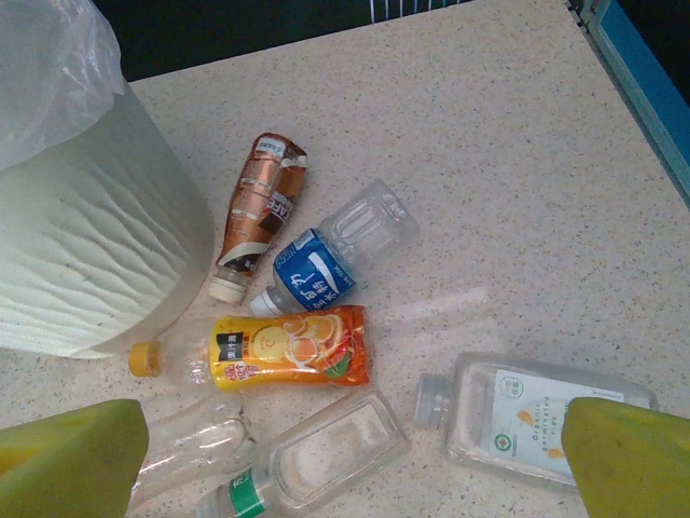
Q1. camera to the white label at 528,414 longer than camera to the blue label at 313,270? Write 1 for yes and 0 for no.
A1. 0

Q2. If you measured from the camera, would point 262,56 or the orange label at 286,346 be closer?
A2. the orange label at 286,346

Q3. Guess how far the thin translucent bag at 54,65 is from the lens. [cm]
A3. 18.6 cm

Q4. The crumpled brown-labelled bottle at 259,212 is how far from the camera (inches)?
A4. 15.3 in

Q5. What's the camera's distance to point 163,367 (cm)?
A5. 35.0 cm

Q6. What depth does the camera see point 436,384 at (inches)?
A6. 12.6 in

